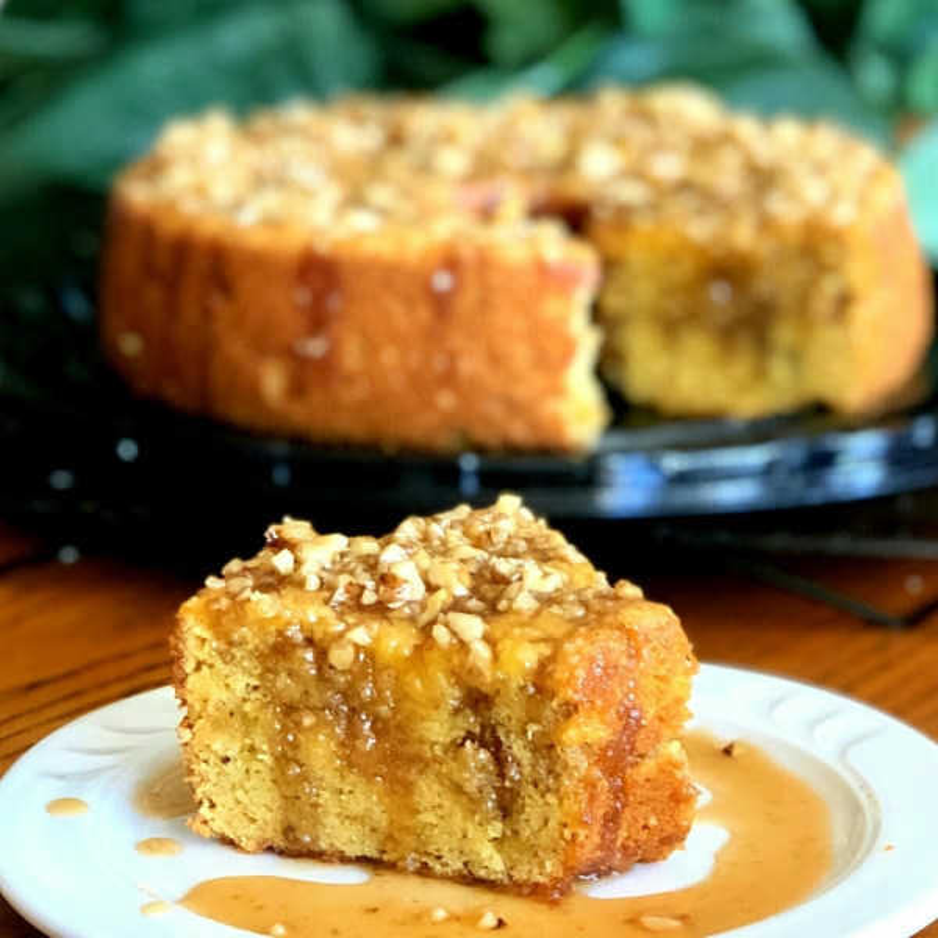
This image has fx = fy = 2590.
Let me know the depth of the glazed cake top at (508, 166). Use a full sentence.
The glazed cake top at (508, 166) appears at a camera distance of 0.781 m.
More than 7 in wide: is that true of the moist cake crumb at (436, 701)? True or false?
False.
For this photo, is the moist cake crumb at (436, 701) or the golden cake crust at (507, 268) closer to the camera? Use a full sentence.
In the depth comparison of the moist cake crumb at (436, 701) and the golden cake crust at (507, 268), the closer one is the moist cake crumb.
